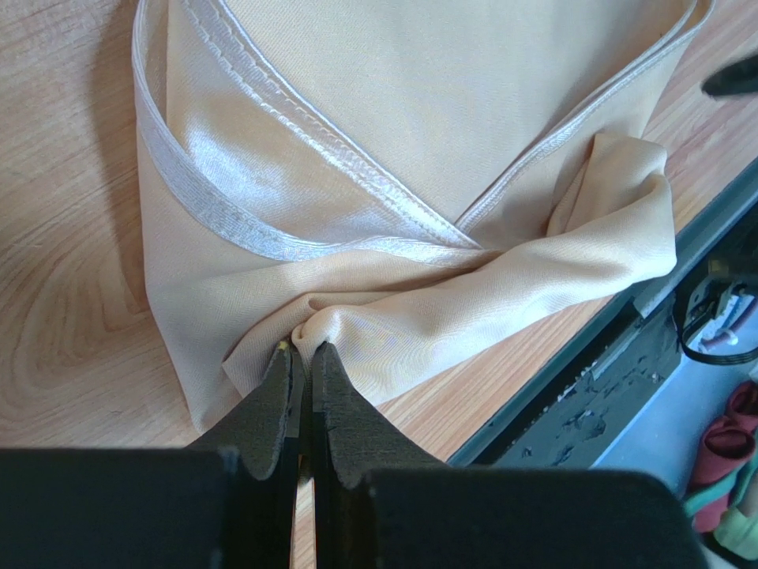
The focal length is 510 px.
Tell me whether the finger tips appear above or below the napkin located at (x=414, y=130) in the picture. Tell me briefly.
In the picture, the finger tips are below the napkin located at (x=414, y=130).
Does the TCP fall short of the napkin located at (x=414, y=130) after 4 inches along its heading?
Nope
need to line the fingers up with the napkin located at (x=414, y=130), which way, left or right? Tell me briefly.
From the hand's current position, the napkin located at (x=414, y=130) is to the right.
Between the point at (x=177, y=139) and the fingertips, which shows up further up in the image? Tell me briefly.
The point at (x=177, y=139) is further up in the image.
